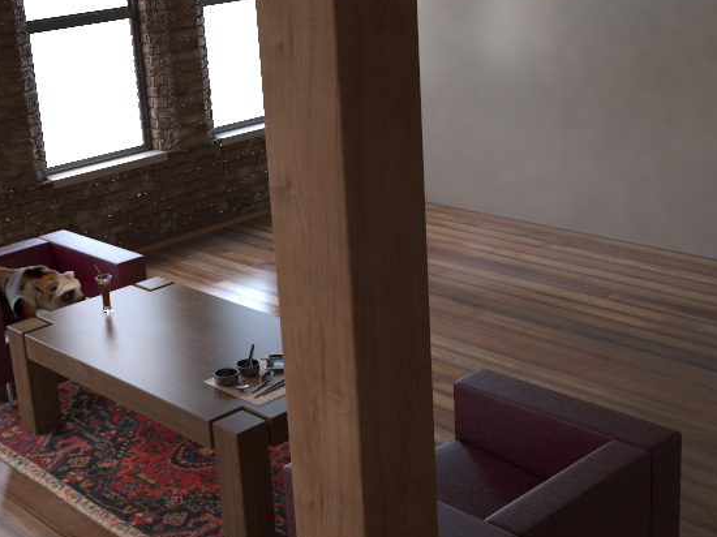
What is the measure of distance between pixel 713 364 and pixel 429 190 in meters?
3.52

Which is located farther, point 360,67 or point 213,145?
point 213,145

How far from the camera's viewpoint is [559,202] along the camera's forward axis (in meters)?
8.27

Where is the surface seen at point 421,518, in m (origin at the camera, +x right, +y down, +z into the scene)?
(0.17, 0.70, 3.31)

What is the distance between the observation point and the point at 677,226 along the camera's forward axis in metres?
7.66

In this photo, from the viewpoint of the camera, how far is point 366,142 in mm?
2858

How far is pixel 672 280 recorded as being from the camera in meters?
7.19

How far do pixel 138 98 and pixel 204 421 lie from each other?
4.35 meters

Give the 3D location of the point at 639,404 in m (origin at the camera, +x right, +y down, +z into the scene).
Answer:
(1.32, 0.64, 5.62)

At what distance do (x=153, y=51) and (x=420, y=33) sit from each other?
6.71ft

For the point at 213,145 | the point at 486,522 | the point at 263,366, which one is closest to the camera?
the point at 486,522

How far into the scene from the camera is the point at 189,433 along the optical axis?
14.8ft

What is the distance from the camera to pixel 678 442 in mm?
4055

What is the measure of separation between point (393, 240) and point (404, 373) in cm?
38

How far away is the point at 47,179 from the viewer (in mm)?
7715

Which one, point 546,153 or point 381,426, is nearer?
point 381,426

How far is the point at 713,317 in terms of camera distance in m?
6.61

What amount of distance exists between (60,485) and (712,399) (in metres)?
3.05

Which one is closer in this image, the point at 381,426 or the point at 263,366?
the point at 381,426

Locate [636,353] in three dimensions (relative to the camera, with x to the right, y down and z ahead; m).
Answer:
(1.44, 0.44, 6.18)

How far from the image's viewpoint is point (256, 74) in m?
8.98

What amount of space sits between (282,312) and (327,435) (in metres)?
0.36

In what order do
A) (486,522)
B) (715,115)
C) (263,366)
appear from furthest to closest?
(715,115), (263,366), (486,522)
